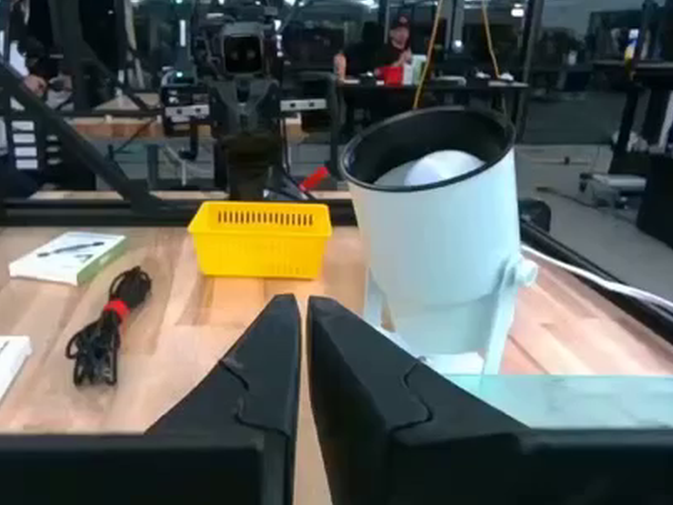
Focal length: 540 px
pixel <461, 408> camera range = 6.6cm
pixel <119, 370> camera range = 40.7cm
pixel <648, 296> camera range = 51.8cm
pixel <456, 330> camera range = 38.8cm
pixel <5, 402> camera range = 35.8cm
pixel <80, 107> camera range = 185.4cm
